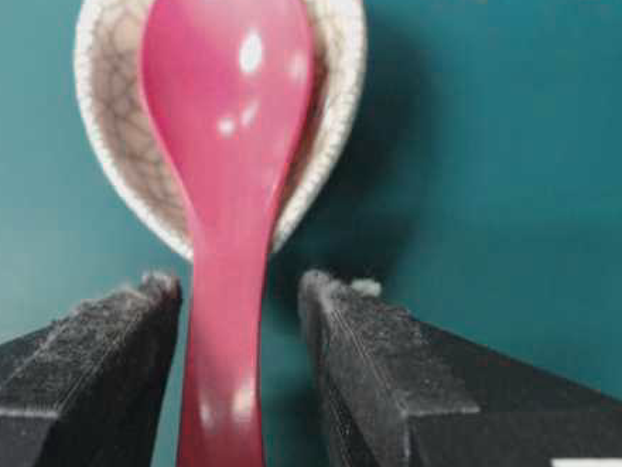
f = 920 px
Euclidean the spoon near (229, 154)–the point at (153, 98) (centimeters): 2
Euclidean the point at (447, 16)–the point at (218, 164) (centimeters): 7
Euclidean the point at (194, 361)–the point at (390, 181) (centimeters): 7
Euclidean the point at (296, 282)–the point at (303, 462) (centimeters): 4
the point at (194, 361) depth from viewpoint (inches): 7
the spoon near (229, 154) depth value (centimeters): 19
